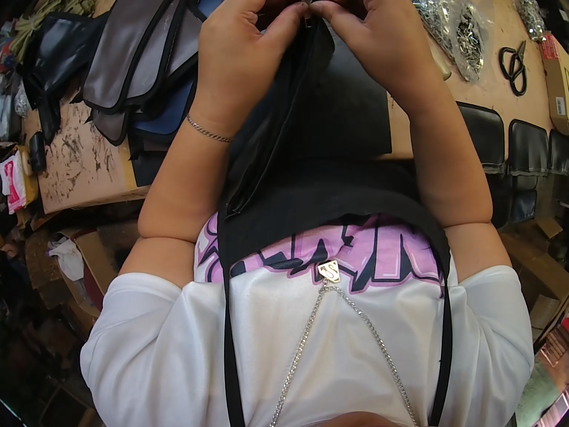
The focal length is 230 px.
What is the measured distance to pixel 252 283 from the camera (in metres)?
0.156

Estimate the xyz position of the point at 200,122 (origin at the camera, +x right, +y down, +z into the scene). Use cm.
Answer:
(-7.2, -7.7, 17.4)

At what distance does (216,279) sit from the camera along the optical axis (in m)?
0.176

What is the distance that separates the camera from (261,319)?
148mm

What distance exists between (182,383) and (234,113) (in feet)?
0.668

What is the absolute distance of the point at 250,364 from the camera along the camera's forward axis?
0.415 ft

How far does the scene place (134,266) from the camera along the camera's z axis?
18.5cm

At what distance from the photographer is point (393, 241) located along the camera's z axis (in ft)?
0.571

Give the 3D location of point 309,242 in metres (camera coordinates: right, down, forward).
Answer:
(0.020, 0.023, 0.178)

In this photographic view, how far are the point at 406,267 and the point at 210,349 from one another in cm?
16.4

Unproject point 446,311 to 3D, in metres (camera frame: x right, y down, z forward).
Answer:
(0.137, 0.084, 0.144)

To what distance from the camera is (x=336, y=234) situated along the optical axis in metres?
0.177

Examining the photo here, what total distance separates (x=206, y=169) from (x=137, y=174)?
20.7 cm

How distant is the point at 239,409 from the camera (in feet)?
0.355

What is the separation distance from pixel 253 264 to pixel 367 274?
9.3 centimetres

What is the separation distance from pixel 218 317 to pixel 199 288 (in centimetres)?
2.6

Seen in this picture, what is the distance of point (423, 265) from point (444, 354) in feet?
0.267

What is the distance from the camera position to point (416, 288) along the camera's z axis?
0.148m
